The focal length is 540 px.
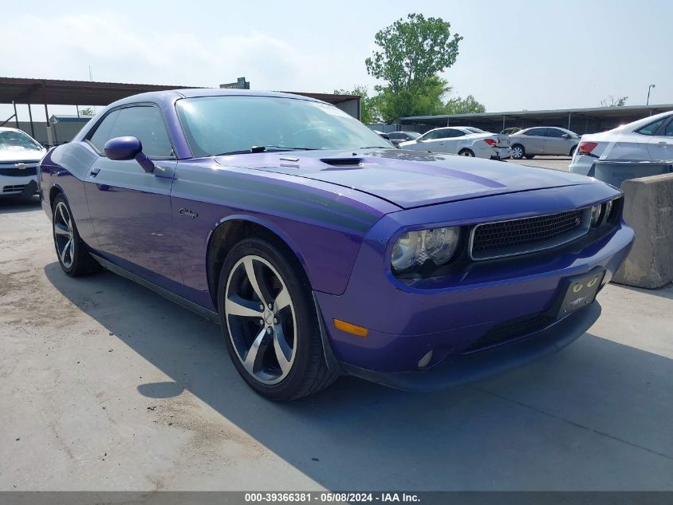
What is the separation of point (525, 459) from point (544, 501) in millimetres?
237

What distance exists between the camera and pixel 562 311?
2.23 meters

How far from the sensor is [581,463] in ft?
6.74

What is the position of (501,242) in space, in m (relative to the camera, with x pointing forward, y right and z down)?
(2.14, 0.66, -0.04)

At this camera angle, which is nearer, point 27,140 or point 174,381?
point 174,381

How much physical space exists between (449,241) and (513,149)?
73.3ft

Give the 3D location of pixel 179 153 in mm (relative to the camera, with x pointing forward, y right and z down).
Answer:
(2982, -872, -548)

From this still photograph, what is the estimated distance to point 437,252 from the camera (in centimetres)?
200

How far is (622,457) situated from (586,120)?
38246mm

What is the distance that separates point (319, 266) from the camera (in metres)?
2.05

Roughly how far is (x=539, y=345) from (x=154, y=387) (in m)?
1.82

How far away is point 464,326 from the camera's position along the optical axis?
194 centimetres

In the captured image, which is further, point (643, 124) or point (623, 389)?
point (643, 124)

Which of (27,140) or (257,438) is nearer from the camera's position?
(257,438)

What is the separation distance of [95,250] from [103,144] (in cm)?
79

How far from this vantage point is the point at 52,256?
18.0 feet

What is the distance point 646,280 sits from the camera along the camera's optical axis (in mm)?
4232

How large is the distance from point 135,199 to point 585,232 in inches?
97.2

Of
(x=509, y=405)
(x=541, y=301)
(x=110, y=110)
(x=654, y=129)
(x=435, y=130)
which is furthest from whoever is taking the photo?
(x=435, y=130)

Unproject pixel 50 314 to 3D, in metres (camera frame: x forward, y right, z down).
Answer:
(3.74, -1.99, 0.43)

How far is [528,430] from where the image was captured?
2.28 metres

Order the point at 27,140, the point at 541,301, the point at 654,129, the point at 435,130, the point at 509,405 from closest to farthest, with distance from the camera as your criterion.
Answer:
the point at 541,301 → the point at 509,405 → the point at 654,129 → the point at 27,140 → the point at 435,130

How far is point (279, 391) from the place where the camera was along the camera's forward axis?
2402 millimetres
